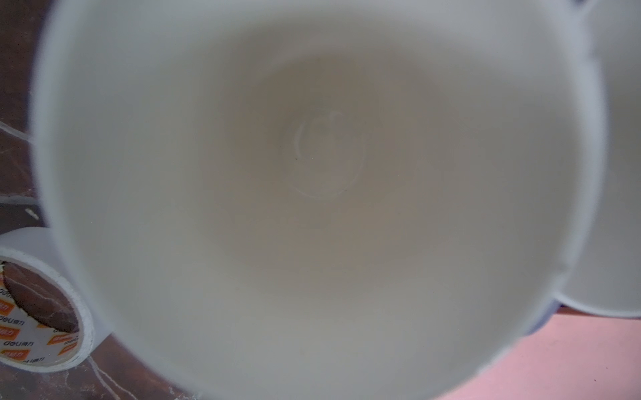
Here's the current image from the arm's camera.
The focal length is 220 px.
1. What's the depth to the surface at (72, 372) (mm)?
Maybe 189 mm.
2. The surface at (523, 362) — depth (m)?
I'd estimate 0.176 m.
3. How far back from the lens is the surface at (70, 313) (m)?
0.173 m from the camera.
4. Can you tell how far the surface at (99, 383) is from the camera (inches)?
About 7.6 in from the camera.
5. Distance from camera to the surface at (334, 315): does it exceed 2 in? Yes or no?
yes
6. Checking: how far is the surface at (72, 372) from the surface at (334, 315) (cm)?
It's about 26.0 cm.
